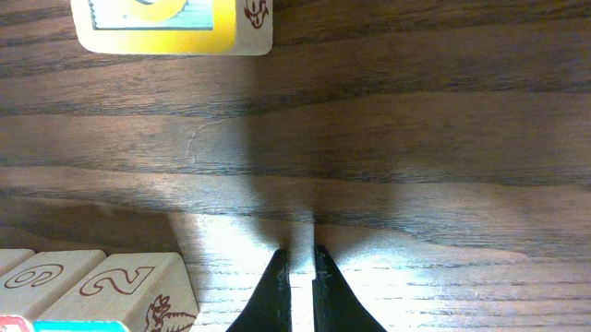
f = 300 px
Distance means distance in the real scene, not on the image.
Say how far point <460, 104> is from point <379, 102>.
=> The distance of point <460, 104> from point <379, 102> is about 2.0 cm.
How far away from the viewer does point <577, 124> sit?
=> From the viewpoint of this photo, point <577, 124> is 7.4 cm away.
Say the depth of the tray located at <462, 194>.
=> The camera can't see the tray from here.
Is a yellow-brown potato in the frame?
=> Nope.
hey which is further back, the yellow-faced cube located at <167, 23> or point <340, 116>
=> In this photo, of the yellow-faced cube located at <167, 23> and point <340, 116>, the more distant one is point <340, 116>.
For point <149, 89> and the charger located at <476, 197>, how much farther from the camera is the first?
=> The camera can't see the charger from here.
